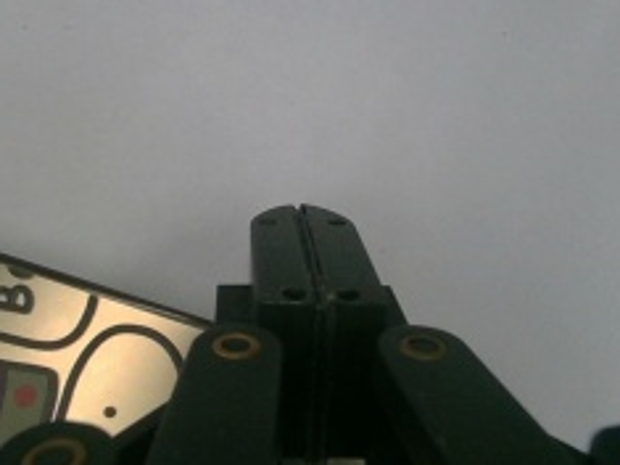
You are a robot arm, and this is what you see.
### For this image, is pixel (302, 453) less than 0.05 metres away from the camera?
No

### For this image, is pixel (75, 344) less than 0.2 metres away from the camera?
Yes

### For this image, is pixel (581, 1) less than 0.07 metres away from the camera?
No

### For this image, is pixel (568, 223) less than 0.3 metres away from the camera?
Yes

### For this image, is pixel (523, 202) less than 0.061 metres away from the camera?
No

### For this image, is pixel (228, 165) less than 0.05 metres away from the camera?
No

